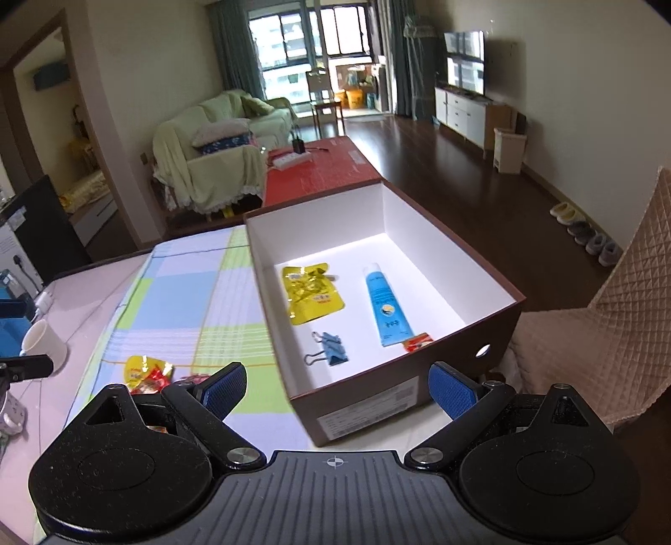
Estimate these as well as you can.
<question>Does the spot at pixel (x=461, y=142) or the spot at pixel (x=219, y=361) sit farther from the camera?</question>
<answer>The spot at pixel (x=461, y=142).</answer>
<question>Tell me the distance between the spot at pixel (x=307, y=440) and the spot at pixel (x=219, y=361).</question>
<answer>Approximately 0.18 m.</answer>
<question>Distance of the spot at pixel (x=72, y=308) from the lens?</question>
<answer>Approximately 0.57 m.</answer>
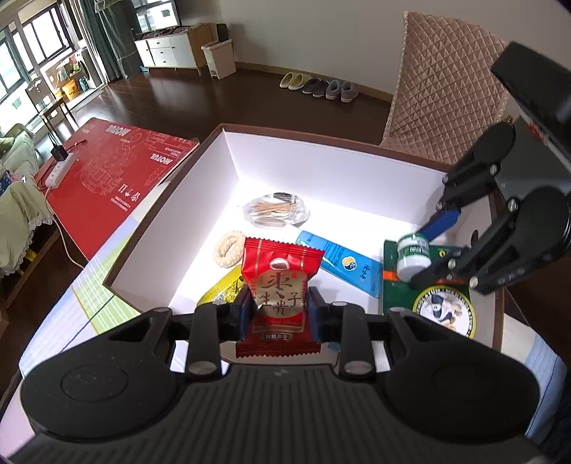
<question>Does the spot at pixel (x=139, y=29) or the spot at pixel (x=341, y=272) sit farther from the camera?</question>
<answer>The spot at pixel (x=139, y=29).</answer>
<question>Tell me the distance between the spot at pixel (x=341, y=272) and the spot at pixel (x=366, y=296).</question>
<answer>Approximately 0.04 m.</answer>
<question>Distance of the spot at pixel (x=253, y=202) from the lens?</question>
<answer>Approximately 0.34 m.</answer>
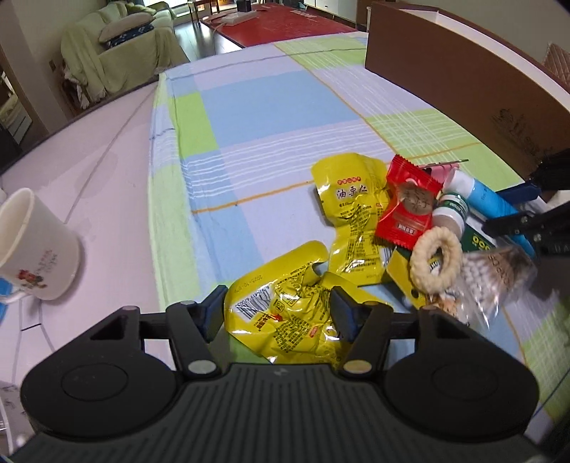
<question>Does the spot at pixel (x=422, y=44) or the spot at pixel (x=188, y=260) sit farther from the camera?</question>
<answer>The spot at pixel (x=422, y=44).</answer>
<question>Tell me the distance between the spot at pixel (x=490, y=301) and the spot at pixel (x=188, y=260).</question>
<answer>Approximately 0.24 m.</answer>
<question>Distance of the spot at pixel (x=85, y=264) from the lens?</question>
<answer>Approximately 0.21 m.</answer>
